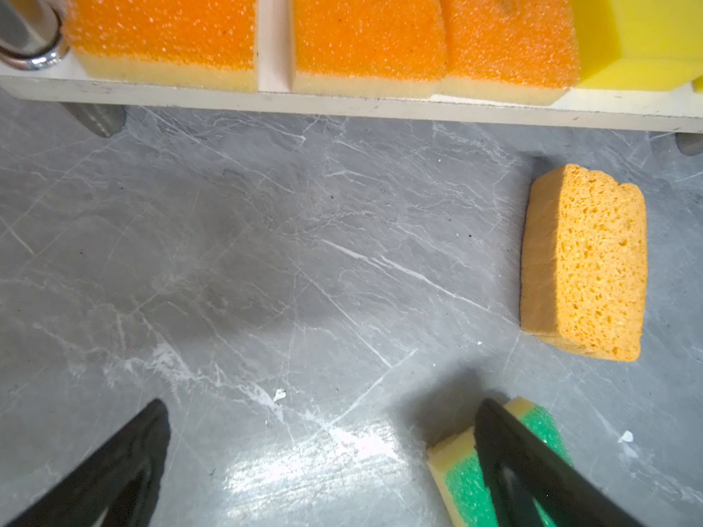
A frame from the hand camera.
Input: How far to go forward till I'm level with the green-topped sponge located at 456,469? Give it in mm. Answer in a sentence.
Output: The gripper's remaining advance to be level with the green-topped sponge located at 456,469 is 33 mm.
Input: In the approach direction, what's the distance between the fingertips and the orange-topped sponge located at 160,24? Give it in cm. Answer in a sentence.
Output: Along where the gripper points, the separation between its tips and the orange-topped sponge located at 160,24 is 8.3 cm.
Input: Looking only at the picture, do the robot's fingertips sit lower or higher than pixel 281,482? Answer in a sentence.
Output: In the picture, the robot's fingertips appear higher than pixel 281,482.
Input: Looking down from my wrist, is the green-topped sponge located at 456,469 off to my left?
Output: no
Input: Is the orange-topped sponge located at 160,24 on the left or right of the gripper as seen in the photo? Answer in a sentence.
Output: Compared with the jaws, the orange-topped sponge located at 160,24 is off to the left.
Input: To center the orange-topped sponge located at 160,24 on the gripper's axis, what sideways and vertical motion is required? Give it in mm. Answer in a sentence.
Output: To line the gripper up with the orange-topped sponge located at 160,24 in its own frame, it should move 61 mm left and 102 mm up.
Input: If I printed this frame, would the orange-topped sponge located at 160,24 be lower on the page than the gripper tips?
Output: No.
